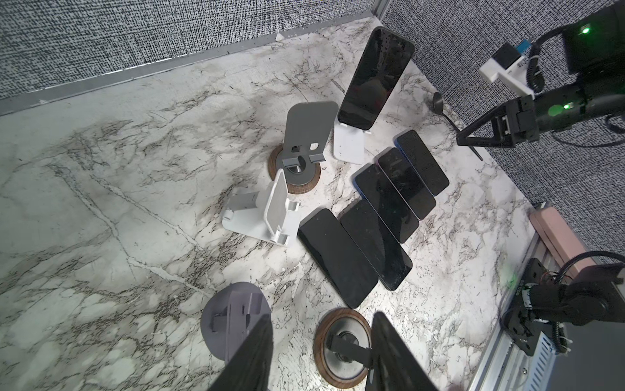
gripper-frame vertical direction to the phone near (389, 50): up
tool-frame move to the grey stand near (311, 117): 0.9 cm left / 5.2 cm up / 22.7 cm forward
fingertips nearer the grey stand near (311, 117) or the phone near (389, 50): the grey stand
